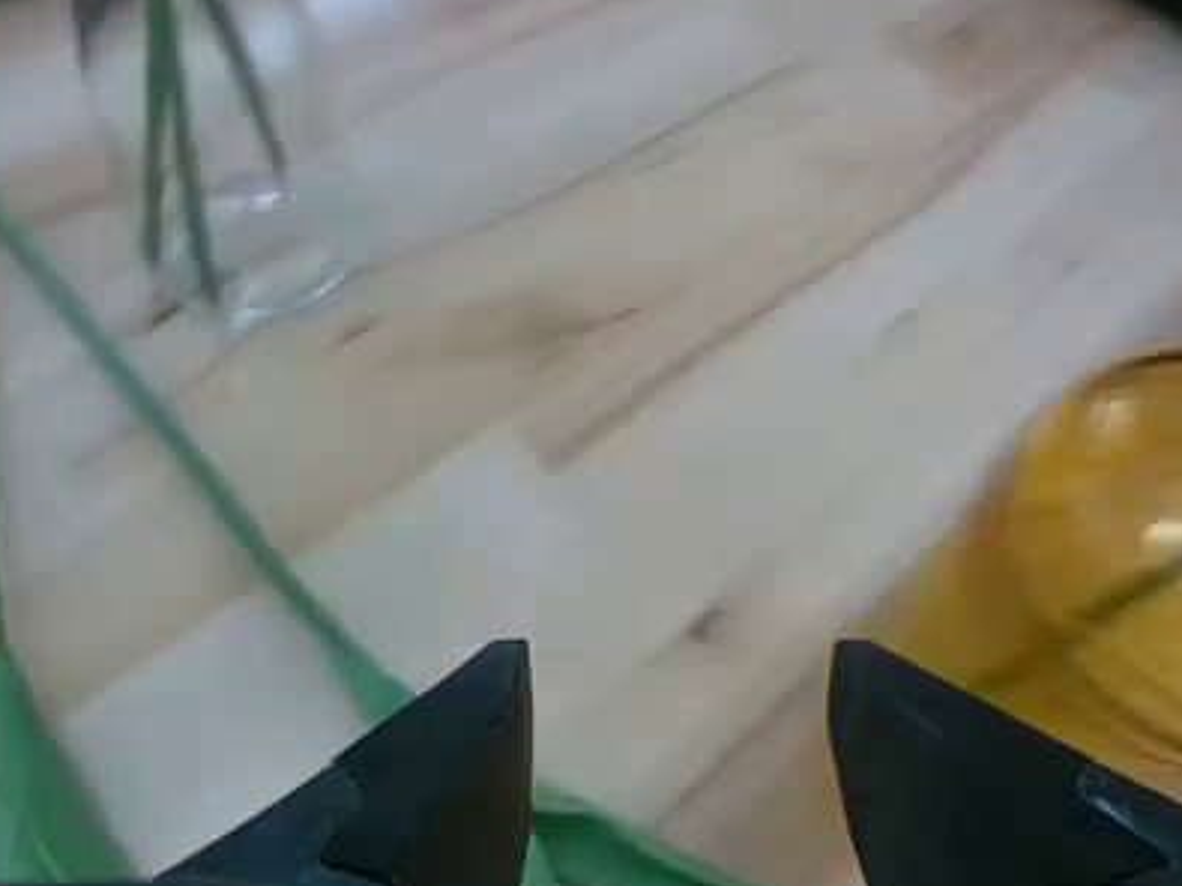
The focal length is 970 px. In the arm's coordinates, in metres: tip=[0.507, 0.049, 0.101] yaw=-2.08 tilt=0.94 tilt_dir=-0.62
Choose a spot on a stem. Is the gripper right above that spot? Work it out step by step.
Stem: at (181, 450)
Going straight down, the gripper lands at: (574, 880)
Offset right in the picture ≈ -0.095 m
Offset up in the picture ≈ 0.095 m
Picture right, in the arm's axes = (cos(yaw), sin(yaw)) = (cos(-2.08), sin(-2.08)) = (-0.487, -0.873)
Picture up, in the arm's axes = (-sin(yaw), cos(yaw)) = (0.873, -0.487)
Move = offset right × picture right + offset up × picture up = -0.095 × (-0.487, -0.873) + 0.095 × (0.873, -0.487) = (0.129, 0.037) m
Goal = tip + move = (0.507, 0.049) + (0.129, 0.037) = (0.636, 0.086) m
Distance to move = √(0.129² + 0.037²) = 0.134 m
Lined up (within 0.02 m)? 0.134 ≥ 0.02, so no
